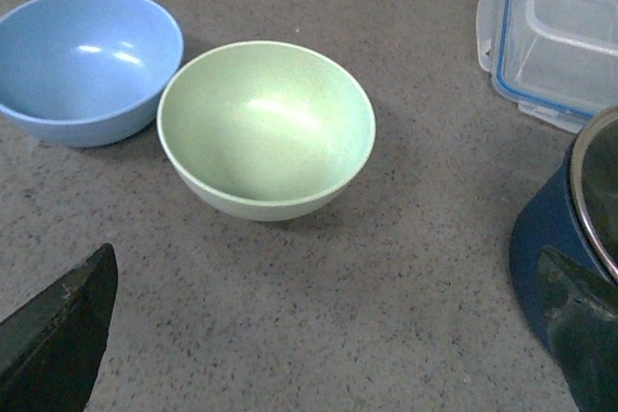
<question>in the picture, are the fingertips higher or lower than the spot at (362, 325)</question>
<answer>higher</answer>
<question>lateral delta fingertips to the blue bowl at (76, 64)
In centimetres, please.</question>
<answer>16.0 centimetres left</answer>
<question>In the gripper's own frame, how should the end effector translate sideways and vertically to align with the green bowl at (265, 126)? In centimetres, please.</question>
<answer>1.4 centimetres left, 10.5 centimetres down</answer>
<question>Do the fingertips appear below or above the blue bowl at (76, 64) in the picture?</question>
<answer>below</answer>
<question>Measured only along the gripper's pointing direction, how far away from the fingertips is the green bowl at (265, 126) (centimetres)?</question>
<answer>25.5 centimetres</answer>
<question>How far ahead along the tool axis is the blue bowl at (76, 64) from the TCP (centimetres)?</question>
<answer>28.9 centimetres</answer>
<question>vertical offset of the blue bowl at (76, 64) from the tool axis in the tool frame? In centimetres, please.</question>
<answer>7.0 centimetres down</answer>
